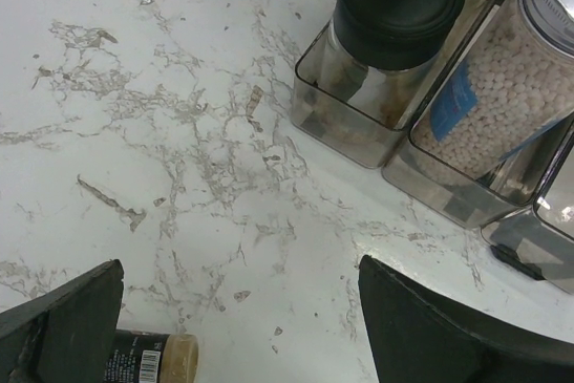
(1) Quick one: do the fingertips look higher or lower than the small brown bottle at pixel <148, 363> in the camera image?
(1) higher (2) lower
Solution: 1
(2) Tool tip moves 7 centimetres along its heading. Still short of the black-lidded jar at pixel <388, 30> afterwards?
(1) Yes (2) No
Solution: 1
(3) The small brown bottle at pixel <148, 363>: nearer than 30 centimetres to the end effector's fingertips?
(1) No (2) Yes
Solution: 2
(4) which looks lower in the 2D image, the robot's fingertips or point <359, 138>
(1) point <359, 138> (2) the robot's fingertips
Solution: 2
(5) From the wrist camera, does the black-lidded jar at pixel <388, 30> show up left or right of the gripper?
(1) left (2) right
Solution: 2
